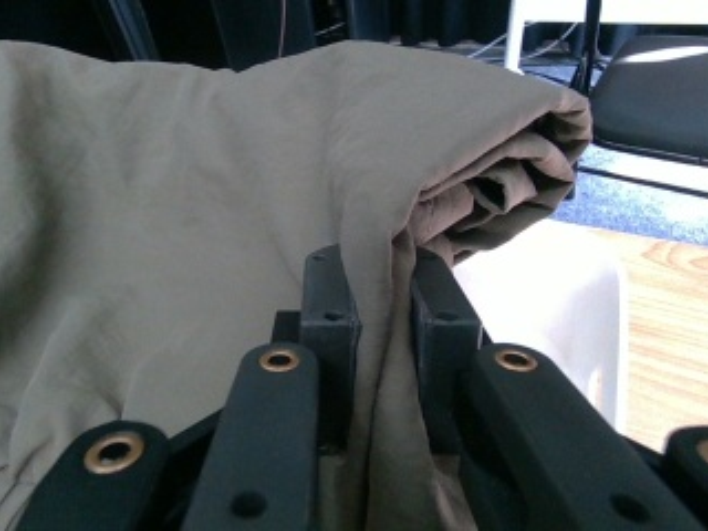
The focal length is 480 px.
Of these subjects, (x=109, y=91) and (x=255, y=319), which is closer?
(x=255, y=319)

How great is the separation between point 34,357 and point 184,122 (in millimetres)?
87

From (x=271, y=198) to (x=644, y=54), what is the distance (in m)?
1.046

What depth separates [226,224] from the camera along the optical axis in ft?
0.468

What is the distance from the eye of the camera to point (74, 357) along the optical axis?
0.119 m

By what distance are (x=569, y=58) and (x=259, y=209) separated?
2.089 m

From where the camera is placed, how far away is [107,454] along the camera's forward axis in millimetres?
53

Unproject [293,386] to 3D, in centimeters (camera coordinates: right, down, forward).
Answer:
(-0.8, 1.6, 6.3)

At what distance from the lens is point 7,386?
125 mm

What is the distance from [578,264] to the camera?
27.1 centimetres

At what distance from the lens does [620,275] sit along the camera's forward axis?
0.242m

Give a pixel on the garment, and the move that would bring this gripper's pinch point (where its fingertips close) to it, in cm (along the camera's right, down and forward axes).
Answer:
(142, 189), offset (-7.1, -3.2, 4.1)

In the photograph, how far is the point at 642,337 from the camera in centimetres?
32.4

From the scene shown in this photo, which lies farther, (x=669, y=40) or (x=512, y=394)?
(x=669, y=40)

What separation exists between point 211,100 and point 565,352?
254 mm

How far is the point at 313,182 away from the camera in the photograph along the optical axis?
12.6cm

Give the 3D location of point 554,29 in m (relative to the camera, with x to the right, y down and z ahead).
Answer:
(0.752, -0.890, 1.856)

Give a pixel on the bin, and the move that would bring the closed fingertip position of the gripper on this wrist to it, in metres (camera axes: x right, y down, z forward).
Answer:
[563, 299], offset (0.121, 0.014, 0.177)

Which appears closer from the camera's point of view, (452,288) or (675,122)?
(452,288)
